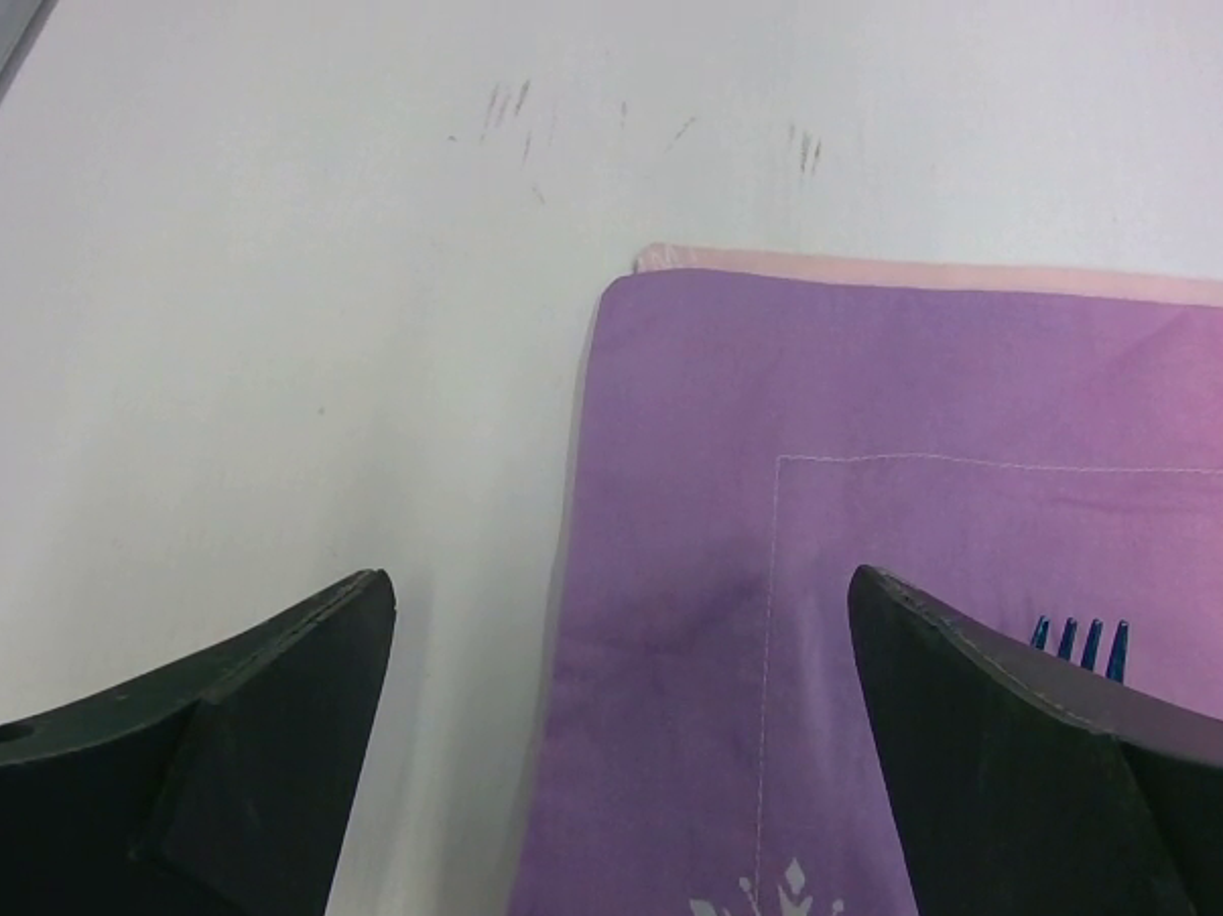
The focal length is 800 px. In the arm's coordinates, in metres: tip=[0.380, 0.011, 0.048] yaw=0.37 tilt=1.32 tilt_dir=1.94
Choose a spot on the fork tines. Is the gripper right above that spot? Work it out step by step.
Fork tines: pixel (1093, 644)
Where the gripper would land: (621, 631)
Offset right in the image: about 0.101 m
Offset up in the image: about -0.004 m
Image right, in the arm's axes = (cos(yaw), sin(yaw)) = (cos(0.37), sin(0.37)) = (0.932, 0.362)
Image up, in the arm's axes = (-sin(yaw), cos(yaw)) = (-0.362, 0.932)
Move = offset right * image right + offset up * image up = 0.101 * (0.932, 0.362) + (-0.004) * (-0.362, 0.932) = (0.096, 0.033) m
Target = tip + move = (0.380, 0.011) + (0.096, 0.033) = (0.476, 0.044) m
Distance to move = sqrt(0.096^2 + 0.033^2) = 0.102 m
Lined up (within 0.02 m)? 0.102 >= 0.02, so no
